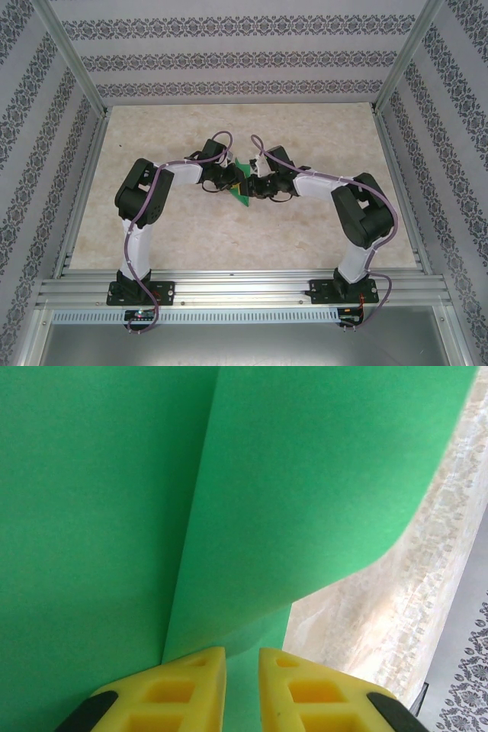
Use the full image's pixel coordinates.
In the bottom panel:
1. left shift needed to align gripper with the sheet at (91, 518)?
Yes.
